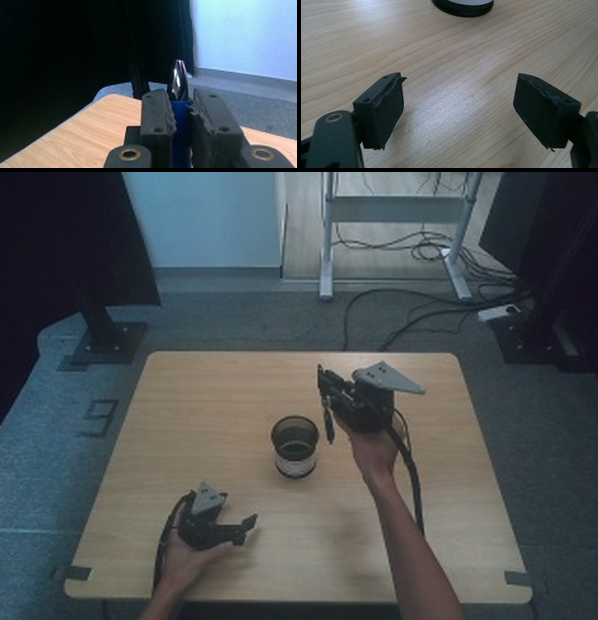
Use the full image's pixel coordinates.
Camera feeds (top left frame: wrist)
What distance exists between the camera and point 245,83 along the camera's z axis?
6.189 ft

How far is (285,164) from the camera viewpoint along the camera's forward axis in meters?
0.06

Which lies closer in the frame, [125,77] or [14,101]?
[14,101]

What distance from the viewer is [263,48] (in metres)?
1.72

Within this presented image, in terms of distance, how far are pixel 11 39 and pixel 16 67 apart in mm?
113

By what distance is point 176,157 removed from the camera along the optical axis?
0.308ft

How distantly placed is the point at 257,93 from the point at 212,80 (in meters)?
0.36

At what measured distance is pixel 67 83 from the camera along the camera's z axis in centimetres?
137.5

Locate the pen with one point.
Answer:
(180, 138)

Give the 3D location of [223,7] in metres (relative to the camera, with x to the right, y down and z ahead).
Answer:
(0.484, -0.490, 1.743)

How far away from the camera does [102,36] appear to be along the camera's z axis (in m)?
1.53

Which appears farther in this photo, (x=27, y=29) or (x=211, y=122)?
(x=27, y=29)

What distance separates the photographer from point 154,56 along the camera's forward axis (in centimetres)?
170.9

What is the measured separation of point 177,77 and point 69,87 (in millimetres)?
1337

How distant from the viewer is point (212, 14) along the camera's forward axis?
179.8 cm

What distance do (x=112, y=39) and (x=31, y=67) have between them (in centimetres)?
52.6

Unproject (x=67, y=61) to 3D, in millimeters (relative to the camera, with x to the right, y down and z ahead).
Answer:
(-404, -113, 1361)

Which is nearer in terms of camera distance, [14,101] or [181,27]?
[14,101]
